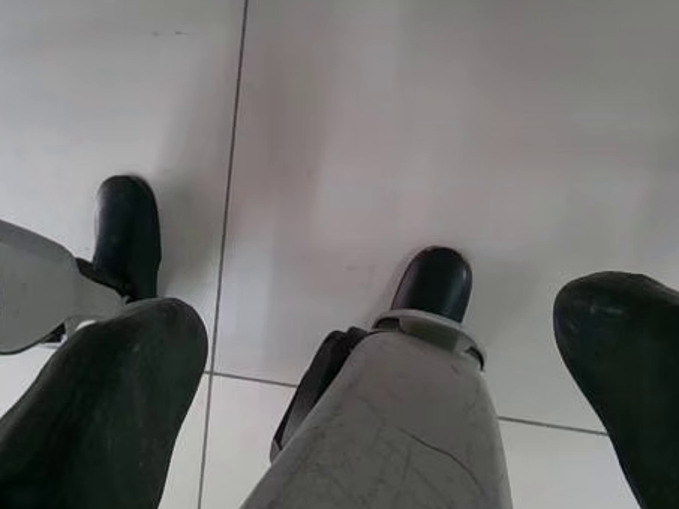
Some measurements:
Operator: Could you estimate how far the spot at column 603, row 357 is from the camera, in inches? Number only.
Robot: 3.6
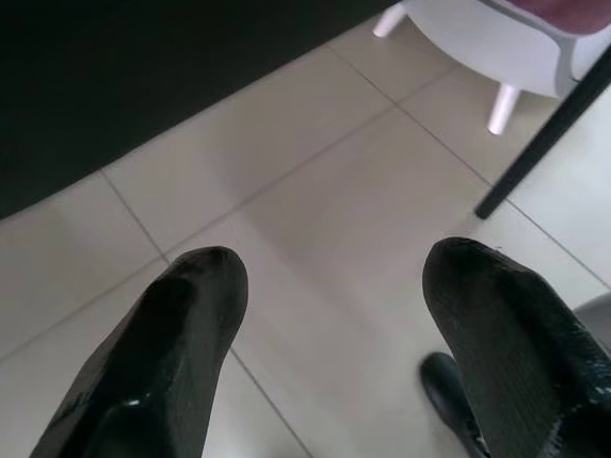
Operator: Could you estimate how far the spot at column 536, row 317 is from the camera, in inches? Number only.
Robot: 2.6
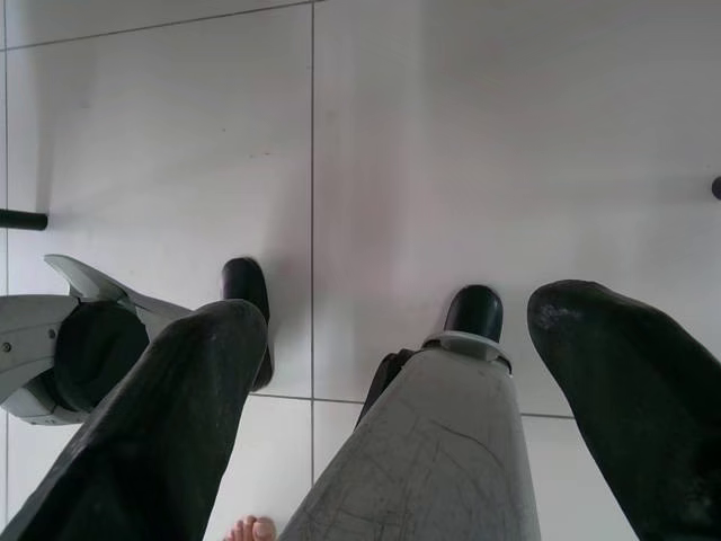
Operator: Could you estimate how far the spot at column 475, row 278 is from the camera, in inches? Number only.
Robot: 23.4
